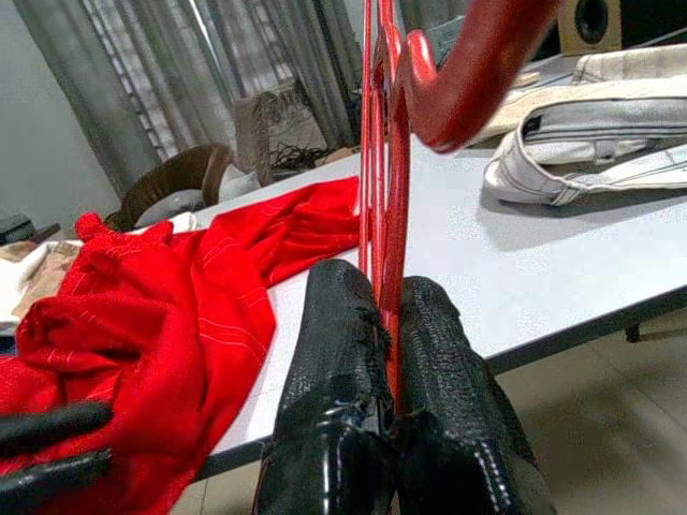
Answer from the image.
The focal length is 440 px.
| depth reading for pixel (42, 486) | 19.0 cm |
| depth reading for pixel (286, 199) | 60.8 cm |
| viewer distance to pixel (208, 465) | 26.4 cm |
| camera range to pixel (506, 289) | 31.9 cm |
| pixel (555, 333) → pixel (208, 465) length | 22.7 cm |
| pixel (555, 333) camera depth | 26.8 cm |
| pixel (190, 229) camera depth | 70.8 cm |
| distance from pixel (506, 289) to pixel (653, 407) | 90.0 cm |
